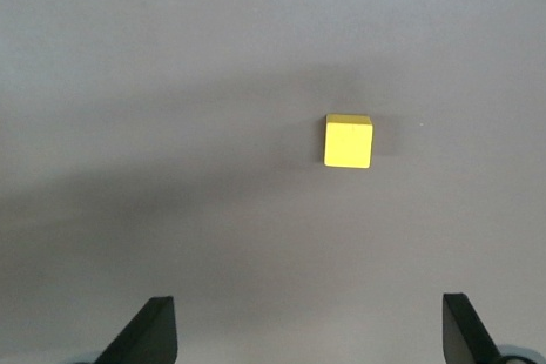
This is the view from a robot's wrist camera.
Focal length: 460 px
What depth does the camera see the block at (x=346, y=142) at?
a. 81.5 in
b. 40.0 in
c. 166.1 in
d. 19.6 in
d.
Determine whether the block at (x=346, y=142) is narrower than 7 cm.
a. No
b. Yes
b.
